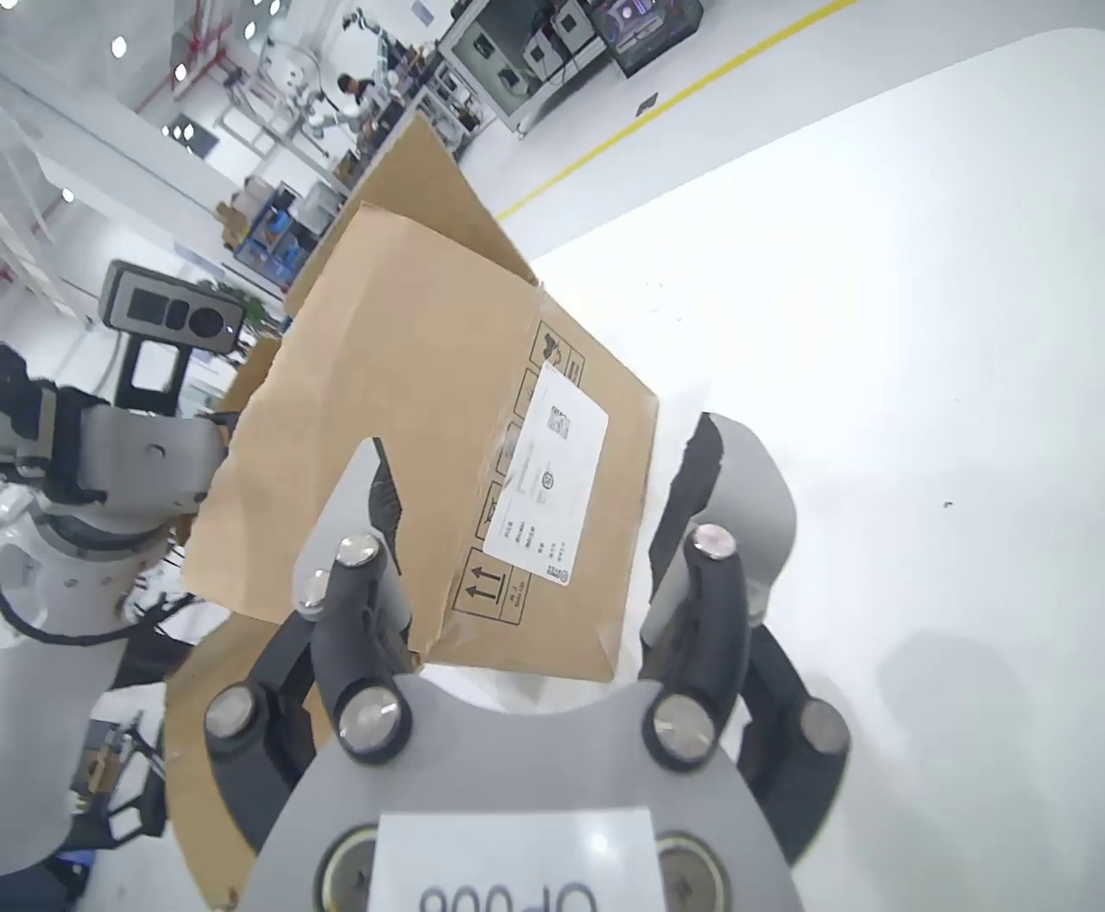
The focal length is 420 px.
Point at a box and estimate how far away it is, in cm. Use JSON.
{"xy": [424, 333], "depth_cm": 23.8}
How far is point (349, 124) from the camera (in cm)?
427.0
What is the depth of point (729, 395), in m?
0.324
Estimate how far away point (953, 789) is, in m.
0.154
